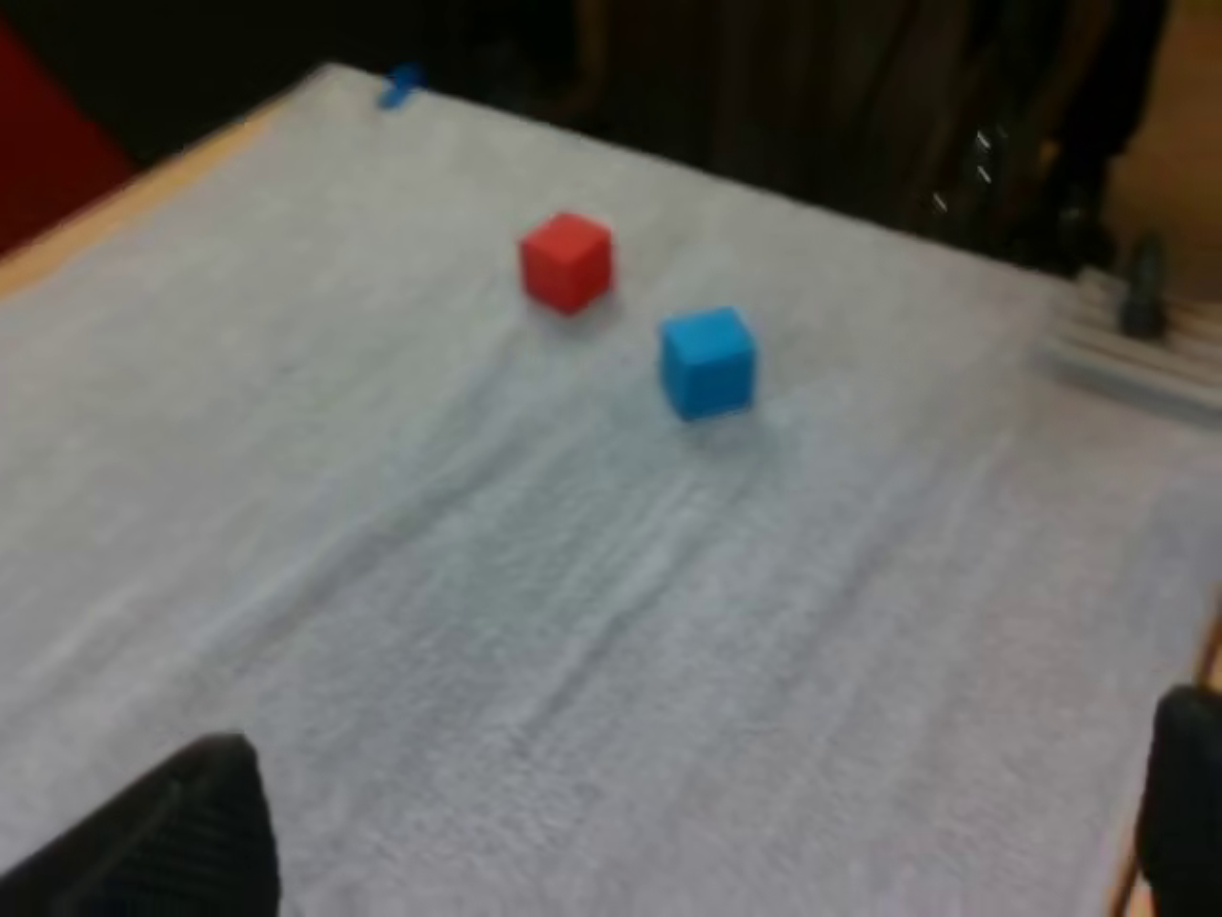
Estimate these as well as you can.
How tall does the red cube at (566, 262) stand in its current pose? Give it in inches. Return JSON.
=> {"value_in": 1.3}
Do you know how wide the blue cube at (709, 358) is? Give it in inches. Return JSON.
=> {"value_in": 1.9}
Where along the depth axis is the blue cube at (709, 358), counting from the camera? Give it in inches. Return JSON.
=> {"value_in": 22.4}
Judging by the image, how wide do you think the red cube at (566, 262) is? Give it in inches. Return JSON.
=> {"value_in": 2.0}
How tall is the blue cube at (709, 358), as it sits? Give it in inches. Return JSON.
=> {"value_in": 1.3}
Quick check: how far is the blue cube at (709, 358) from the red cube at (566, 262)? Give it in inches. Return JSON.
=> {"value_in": 4.3}
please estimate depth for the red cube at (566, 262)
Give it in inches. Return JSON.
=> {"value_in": 24.6}
